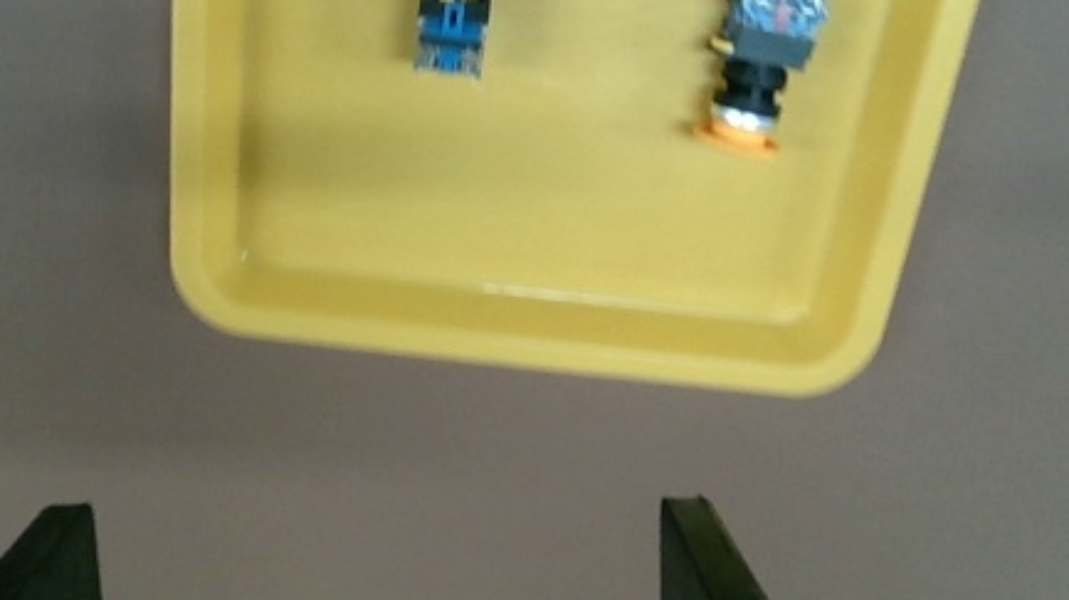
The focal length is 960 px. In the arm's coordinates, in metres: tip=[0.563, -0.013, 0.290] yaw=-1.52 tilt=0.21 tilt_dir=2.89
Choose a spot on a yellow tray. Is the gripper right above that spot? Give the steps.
Yellow tray: pixel (532, 216)
Going straight down, the gripper lands at: (453, 99)
Offset right in the picture ≈ 0.037 m
Offset up in the picture ≈ -0.057 m
Picture right, in the arm's axes = (cos(yaw), sin(yaw)) = (cos(-1.52), sin(-1.52)) = (0.051, -0.999)
Picture up, in the arm's axes = (-sin(yaw), cos(yaw)) = (0.999, 0.051)
Move = offset right × picture right + offset up × picture up = 0.037 × (0.051, -0.999) + (-0.057) × (0.999, 0.051) = (-0.055, -0.040) m
New position = tip + move = (0.563, -0.013) + (-0.055, -0.040) = (0.508, -0.053) m
Distance to move = √((-0.055)² + (-0.040)²) = 0.068 m
Lined up (within 0.02 m)? 0.068 ≥ 0.02, so no
